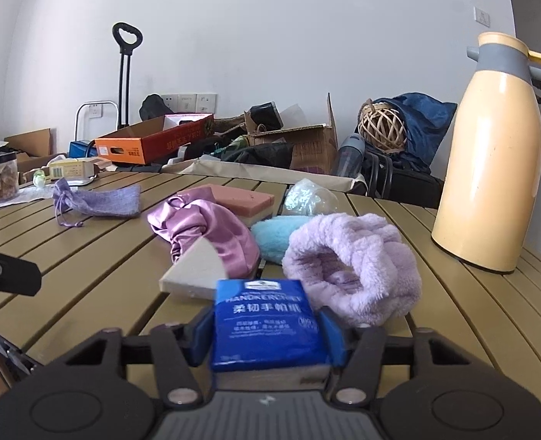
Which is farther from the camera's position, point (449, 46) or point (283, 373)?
point (449, 46)

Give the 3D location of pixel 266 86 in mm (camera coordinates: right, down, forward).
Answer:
(-15, -545, 1077)

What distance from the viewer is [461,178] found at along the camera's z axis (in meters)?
0.297

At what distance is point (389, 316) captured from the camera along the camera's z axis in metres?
0.152

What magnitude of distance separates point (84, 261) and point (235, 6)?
122.7 centimetres

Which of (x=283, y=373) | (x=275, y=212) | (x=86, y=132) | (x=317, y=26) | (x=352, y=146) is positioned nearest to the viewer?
(x=283, y=373)

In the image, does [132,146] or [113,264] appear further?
[132,146]

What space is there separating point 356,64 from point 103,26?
1.242m

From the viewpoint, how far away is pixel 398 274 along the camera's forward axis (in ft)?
0.487

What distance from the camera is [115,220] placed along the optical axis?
32.0 cm

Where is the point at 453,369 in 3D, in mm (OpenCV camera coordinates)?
(48, 38, 56)

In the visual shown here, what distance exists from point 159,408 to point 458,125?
40.5 centimetres

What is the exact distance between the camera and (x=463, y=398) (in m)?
0.044

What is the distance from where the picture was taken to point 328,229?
0.551 feet

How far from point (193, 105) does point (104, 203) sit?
0.896 metres

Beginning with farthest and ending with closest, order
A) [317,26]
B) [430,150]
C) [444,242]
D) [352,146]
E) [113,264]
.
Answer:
[317,26], [430,150], [352,146], [444,242], [113,264]

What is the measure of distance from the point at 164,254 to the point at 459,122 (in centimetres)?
38.0

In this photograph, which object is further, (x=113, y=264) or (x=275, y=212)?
(x=275, y=212)

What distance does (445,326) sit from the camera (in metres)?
0.176

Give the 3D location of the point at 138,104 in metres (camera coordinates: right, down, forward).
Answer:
(-0.598, -0.537, 1.138)

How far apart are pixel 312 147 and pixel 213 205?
54.5 cm

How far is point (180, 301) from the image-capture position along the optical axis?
0.183 meters

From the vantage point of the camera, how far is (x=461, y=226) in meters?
0.296
